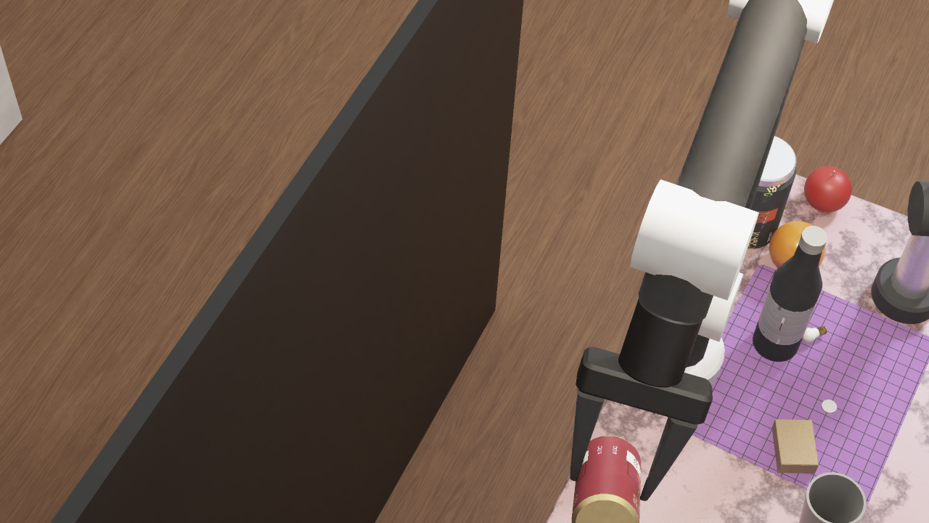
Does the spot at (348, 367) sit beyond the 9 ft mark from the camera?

Nope.

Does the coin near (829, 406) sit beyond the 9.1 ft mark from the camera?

Nope.

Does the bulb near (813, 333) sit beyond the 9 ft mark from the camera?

Nope.

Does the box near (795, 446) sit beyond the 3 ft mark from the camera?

Yep.

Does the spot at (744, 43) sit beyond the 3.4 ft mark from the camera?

Yep.

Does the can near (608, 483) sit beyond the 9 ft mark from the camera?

Nope.

